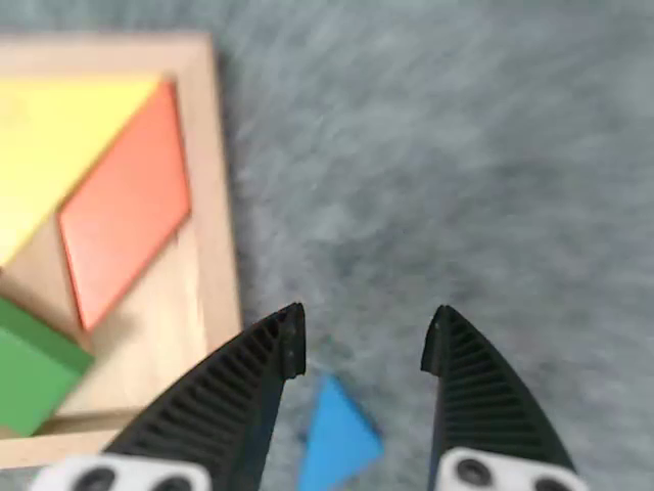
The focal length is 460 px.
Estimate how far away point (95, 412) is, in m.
0.14
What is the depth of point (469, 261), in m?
0.15
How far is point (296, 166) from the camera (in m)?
0.14
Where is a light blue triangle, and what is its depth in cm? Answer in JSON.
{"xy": [337, 440], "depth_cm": 15.1}
